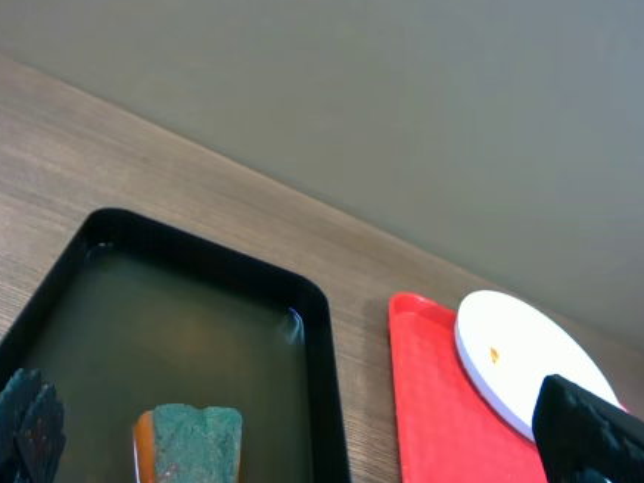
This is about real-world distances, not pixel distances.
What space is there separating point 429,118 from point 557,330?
0.282 m

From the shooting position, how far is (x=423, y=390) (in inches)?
15.90

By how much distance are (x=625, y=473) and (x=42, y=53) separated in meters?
0.639

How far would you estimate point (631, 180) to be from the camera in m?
0.623

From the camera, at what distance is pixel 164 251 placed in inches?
13.82

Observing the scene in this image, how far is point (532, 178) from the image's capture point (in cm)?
62.0

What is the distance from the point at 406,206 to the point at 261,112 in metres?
0.224

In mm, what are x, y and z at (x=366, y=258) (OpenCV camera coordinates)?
(50, 19, 556)

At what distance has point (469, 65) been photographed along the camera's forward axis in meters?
0.545

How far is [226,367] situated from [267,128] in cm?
34.4

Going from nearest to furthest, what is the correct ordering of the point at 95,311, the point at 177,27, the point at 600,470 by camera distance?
the point at 600,470 < the point at 95,311 < the point at 177,27

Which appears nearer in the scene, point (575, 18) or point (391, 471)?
point (391, 471)

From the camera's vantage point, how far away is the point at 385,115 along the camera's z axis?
0.574m

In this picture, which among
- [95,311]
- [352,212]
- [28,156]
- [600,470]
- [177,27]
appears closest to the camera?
[600,470]

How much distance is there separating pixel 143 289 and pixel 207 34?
0.324 m

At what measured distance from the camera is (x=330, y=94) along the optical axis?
560 mm

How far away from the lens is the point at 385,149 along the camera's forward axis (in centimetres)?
59.7

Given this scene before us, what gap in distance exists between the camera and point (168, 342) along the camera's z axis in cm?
31.1

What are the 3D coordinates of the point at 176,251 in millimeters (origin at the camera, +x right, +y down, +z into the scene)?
(-109, 7, 352)

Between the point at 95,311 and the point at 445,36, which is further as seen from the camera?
the point at 445,36

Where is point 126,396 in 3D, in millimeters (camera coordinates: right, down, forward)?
(-111, 88, 265)

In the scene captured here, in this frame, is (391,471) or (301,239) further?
(301,239)

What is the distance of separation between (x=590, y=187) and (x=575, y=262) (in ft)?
0.380
